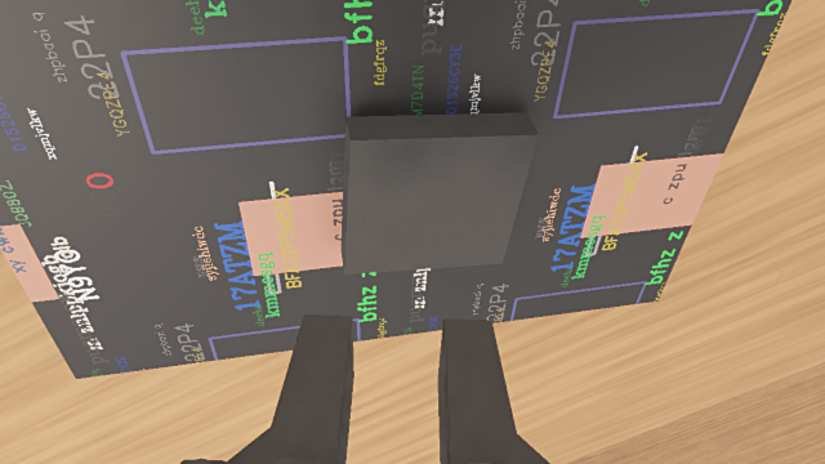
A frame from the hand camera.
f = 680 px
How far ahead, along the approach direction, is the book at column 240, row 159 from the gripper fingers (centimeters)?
4.6 cm
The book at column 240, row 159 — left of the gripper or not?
Yes
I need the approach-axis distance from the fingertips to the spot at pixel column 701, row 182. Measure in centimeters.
7.3 cm
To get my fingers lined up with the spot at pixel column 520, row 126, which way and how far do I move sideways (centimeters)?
2.9 cm to the right
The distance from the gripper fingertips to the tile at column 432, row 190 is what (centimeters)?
4.7 cm
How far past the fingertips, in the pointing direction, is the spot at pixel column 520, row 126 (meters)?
0.052 m
